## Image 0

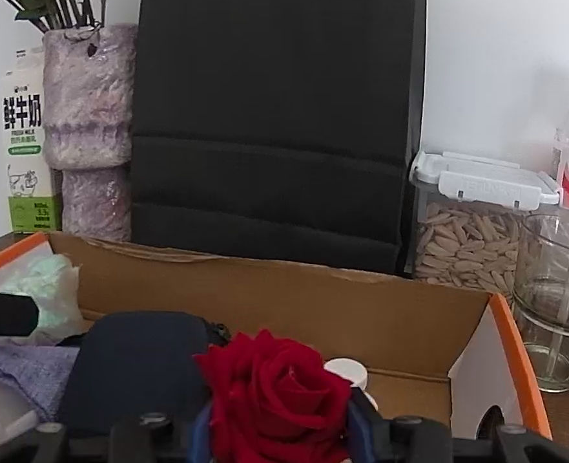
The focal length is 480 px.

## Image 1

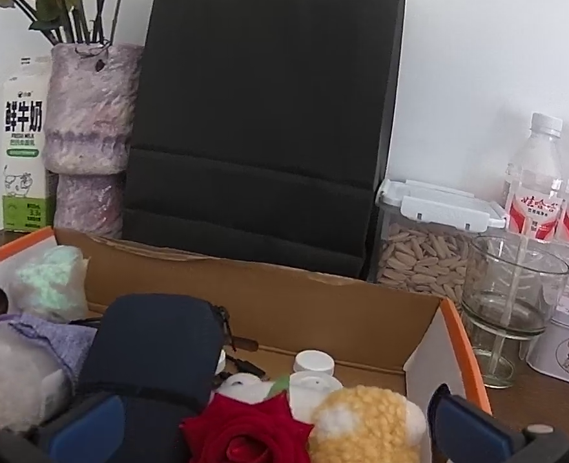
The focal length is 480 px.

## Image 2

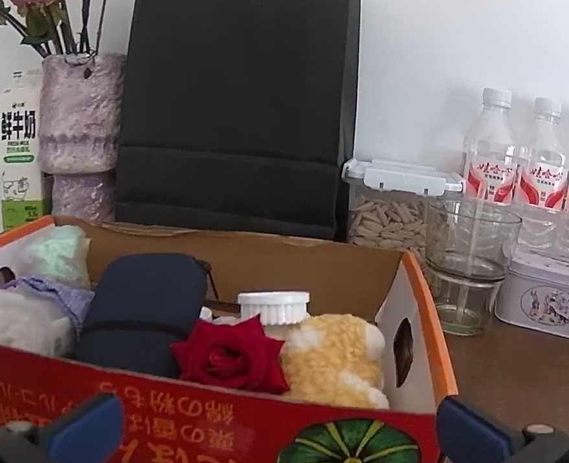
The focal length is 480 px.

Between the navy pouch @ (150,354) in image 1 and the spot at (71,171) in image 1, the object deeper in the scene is the spot at (71,171) in image 1.
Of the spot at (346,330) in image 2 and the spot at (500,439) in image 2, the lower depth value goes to the spot at (500,439) in image 2.
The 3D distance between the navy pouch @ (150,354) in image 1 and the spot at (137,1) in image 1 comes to 50.5 centimetres.
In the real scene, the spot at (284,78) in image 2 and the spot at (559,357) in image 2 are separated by 37.3 centimetres, point to point.
